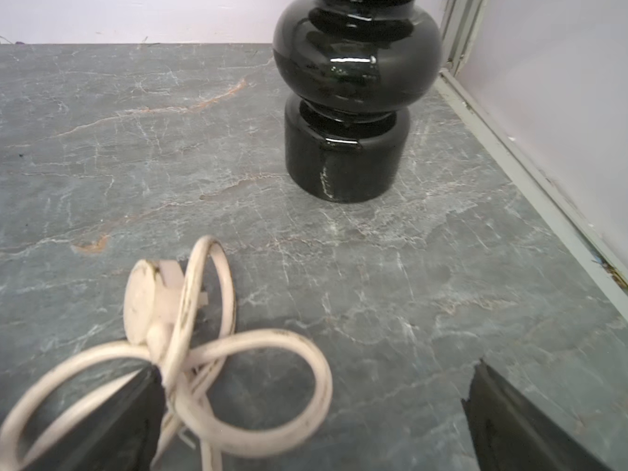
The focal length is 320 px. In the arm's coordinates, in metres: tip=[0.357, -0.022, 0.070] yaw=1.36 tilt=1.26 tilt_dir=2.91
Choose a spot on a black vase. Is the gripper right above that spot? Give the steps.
Black vase: at (352, 56)
Going straight down, the gripper lands at: (307, 438)
Error right in the picture: about 0.019 m
Error up in the picture: about 0.138 m
Picture right, in the arm's axes = (cos(yaw), sin(yaw)) = (cos(1.36), sin(1.36)) = (0.209, 0.978)
Picture up, in the arm's axes = (-sin(yaw), cos(yaw)) = (-0.978, 0.209)
Move = error right * picture right + error up * picture up = 0.019 * (0.209, 0.978) + 0.138 * (-0.978, 0.209) = (-0.131, 0.047) m
Goal = tip + move = (0.357, -0.022) + (-0.131, 0.047) = (0.226, 0.025) m
Length of the move = sqrt((-0.131)^2 + 0.047^2) = 0.139 m
Lined up (within 0.02 m)? 0.139 >= 0.02, so no
